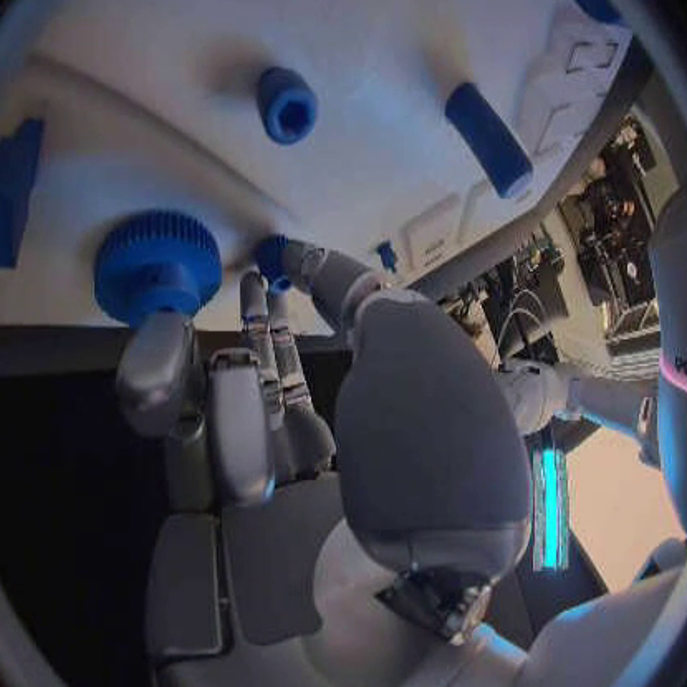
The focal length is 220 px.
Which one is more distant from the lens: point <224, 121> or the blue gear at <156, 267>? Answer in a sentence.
The more distant is the blue gear at <156, 267>.
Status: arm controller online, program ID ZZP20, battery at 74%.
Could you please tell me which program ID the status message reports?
ZZP20
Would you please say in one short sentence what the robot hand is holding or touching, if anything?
The robot hand's fingers are at a small blue part.
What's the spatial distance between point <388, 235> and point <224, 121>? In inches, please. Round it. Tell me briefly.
approx 6 inches
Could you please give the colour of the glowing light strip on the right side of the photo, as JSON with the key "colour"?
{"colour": "cyan"}
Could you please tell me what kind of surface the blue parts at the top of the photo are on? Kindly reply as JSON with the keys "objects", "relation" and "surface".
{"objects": "blue parts", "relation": "on", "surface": "white board"}
